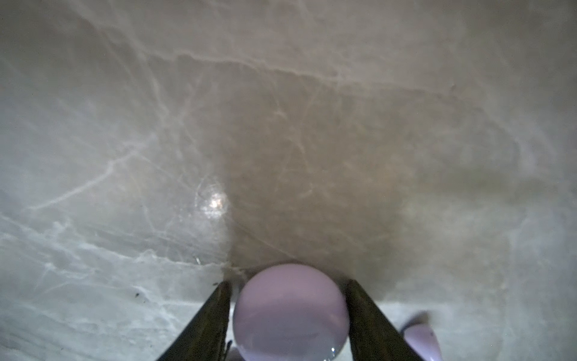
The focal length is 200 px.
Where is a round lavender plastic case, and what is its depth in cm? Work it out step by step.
Location: (291, 313)
Endpoints: (233, 312), (347, 312)
Apparent size = 347 - 233 = 114 px
Actual size ≈ 4.4 cm
Distance from the camera = focal length * actual size / apparent size = 200 * 4.4 / 114 = 7.7 cm
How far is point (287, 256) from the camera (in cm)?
9.1
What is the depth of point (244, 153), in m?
0.07
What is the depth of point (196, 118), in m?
0.07
